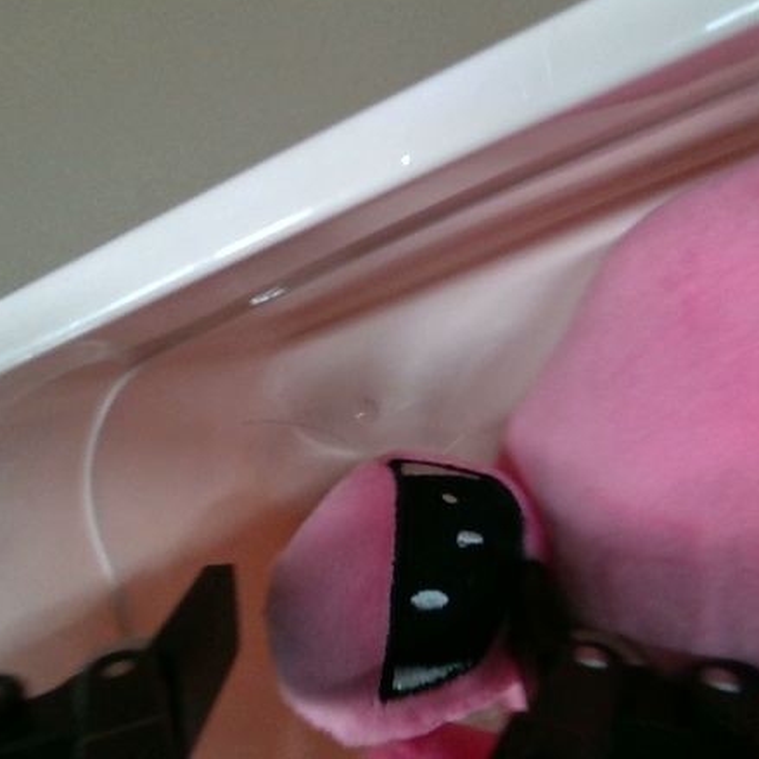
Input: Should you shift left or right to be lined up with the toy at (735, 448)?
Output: Right
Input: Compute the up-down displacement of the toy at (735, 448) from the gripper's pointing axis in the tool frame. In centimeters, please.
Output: Up by 4.0 cm
